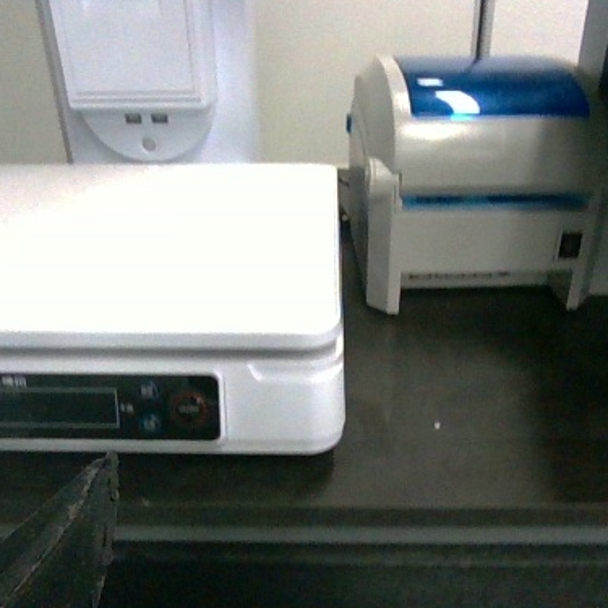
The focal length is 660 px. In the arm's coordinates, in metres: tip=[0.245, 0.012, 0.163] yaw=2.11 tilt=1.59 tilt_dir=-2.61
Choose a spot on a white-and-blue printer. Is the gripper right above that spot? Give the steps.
White-and-blue printer: pixel (485, 177)
Going straight down, the gripper lands: below the picture
Offset right in the picture: about 0.104 m
Offset up in the picture: about 0.372 m
Picture right, in the arm's axes = (cos(yaw), sin(yaw)) = (cos(2.11), sin(2.11)) = (-0.513, 0.858)
Picture up, in the arm's axes = (-sin(yaw), cos(yaw)) = (-0.858, -0.513)
Move = offset right * picture right + offset up * picture up = 0.104 * (-0.513, 0.858) + 0.372 * (-0.858, -0.513) = (-0.373, -0.102) m
Goal = tip + move = (0.245, 0.012) + (-0.373, -0.102) = (-0.128, -0.090) m
Distance to move = sqrt((-0.373)^2 + (-0.102)^2) = 0.387 m
Lined up (within 0.02 m)? 0.387 >= 0.02, so no
